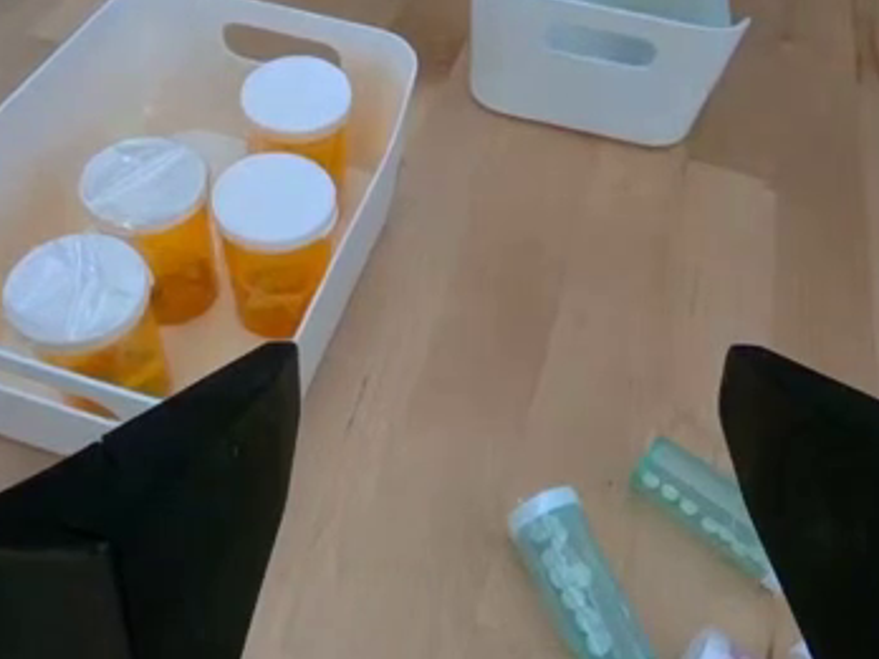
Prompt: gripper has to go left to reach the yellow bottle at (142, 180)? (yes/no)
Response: yes

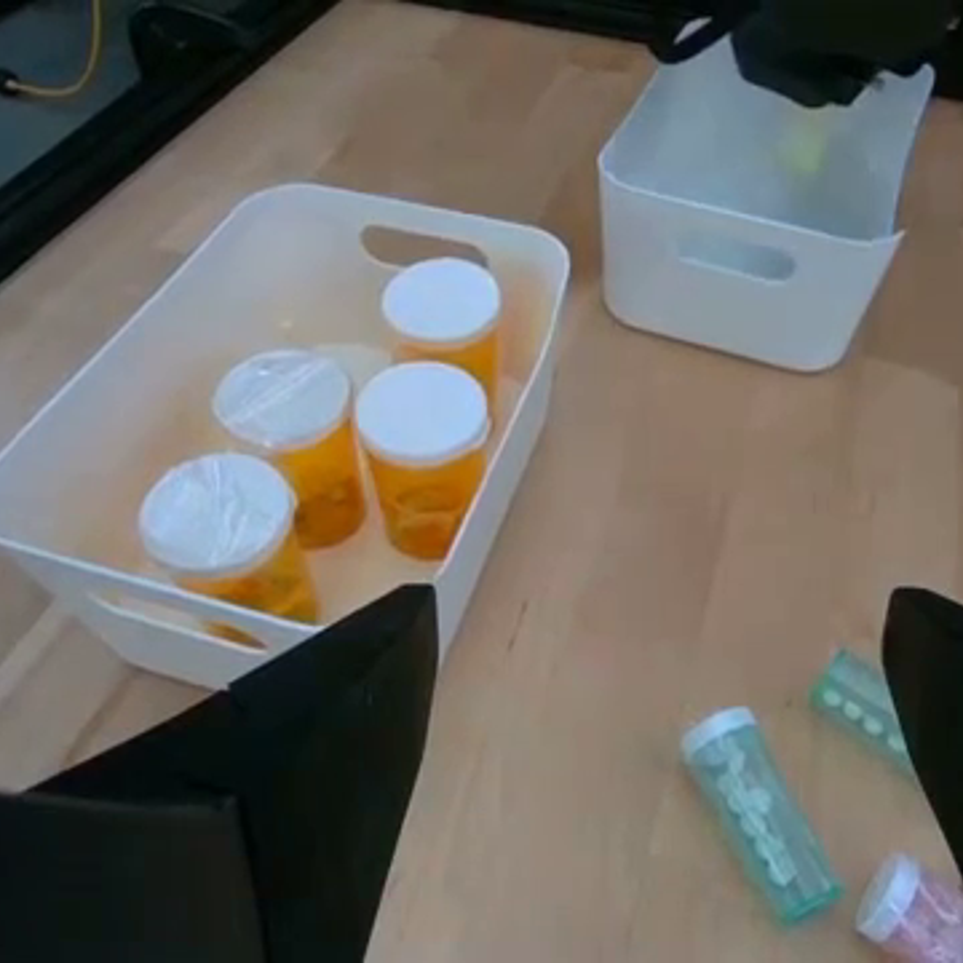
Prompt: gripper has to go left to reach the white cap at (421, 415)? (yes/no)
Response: yes

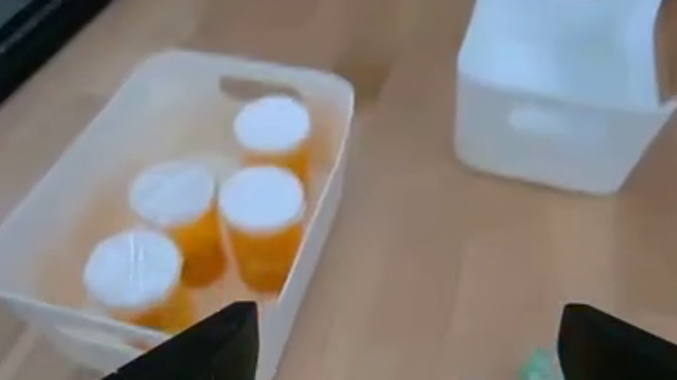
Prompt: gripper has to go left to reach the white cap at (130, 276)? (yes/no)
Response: yes

